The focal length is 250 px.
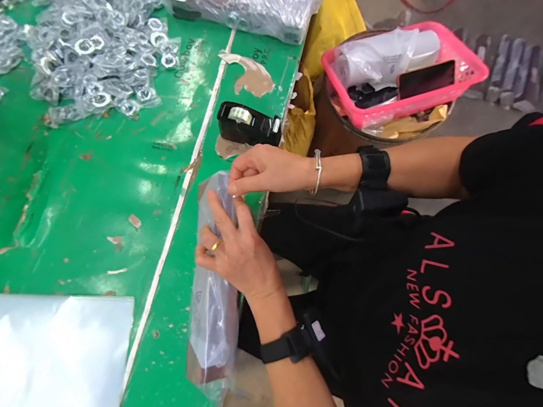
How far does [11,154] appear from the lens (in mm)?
498

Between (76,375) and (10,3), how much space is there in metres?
0.793

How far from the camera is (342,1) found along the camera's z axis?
86.1cm

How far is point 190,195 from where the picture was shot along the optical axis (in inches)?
18.79

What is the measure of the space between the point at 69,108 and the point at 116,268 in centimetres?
33.6

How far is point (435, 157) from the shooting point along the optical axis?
0.326m

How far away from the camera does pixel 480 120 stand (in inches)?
43.46

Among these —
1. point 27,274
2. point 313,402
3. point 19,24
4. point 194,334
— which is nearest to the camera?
point 313,402

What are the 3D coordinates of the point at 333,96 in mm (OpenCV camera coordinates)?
(176, -301, 715)

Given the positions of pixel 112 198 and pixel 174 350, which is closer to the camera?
pixel 174 350

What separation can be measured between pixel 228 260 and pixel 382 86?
64.0cm

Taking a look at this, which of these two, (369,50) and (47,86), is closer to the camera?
(47,86)

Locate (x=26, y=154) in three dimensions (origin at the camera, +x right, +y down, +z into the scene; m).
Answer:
(-0.483, -0.096, 0.499)

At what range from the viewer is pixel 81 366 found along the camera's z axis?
1.314 feet

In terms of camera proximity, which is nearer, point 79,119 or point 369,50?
point 79,119

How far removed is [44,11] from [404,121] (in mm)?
914

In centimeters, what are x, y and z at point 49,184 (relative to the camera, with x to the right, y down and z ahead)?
(-42.7, -3.7, 48.6)

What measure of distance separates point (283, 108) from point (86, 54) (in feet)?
1.342

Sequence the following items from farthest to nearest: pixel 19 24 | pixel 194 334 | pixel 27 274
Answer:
pixel 19 24 → pixel 27 274 → pixel 194 334

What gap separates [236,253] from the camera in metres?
0.347

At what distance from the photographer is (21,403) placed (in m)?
0.379

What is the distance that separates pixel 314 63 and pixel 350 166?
720 millimetres

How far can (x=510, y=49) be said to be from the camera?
1069mm
